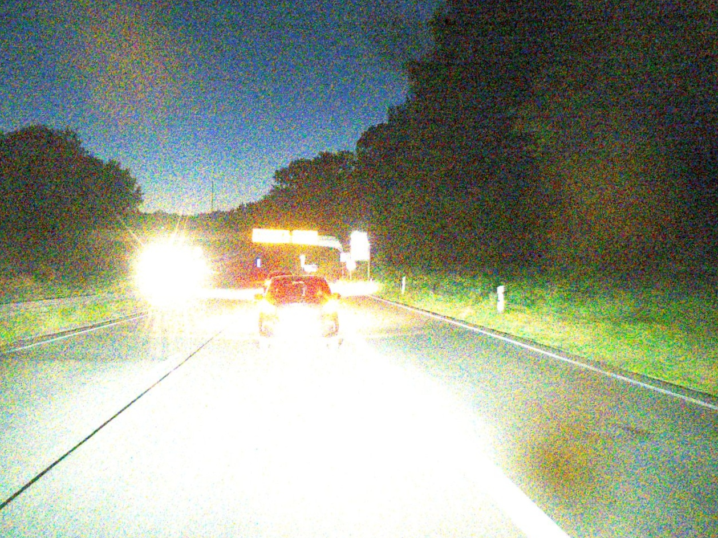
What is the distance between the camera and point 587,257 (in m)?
27.4

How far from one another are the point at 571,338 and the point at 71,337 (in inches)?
473

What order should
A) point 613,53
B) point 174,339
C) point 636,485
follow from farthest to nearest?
1. point 174,339
2. point 613,53
3. point 636,485

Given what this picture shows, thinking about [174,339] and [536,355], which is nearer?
[536,355]

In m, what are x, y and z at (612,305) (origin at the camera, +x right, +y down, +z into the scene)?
(6.45, 0.89, 23.75)

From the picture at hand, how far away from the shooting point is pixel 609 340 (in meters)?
17.3

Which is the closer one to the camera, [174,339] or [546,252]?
[174,339]

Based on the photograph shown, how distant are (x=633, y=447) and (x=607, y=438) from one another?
345mm

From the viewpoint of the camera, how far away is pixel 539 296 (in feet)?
98.0

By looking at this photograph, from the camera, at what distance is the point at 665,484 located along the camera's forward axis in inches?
271

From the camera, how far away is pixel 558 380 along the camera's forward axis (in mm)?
13488

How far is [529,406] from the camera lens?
10.8m

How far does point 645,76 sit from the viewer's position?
20.9 metres

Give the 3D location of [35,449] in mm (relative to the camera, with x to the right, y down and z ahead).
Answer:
(-2827, 1505, 7945)

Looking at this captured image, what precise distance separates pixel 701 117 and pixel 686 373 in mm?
8250

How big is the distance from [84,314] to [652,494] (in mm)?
24783

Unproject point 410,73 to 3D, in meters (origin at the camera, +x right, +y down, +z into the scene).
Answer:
(2.20, -8.04, 39.83)

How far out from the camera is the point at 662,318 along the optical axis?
1945 cm

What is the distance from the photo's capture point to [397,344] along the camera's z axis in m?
19.9

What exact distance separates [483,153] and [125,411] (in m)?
30.5

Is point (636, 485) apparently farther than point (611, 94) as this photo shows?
No

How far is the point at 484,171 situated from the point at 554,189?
403 cm

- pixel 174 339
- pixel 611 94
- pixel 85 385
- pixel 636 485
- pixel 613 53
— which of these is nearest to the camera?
pixel 636 485
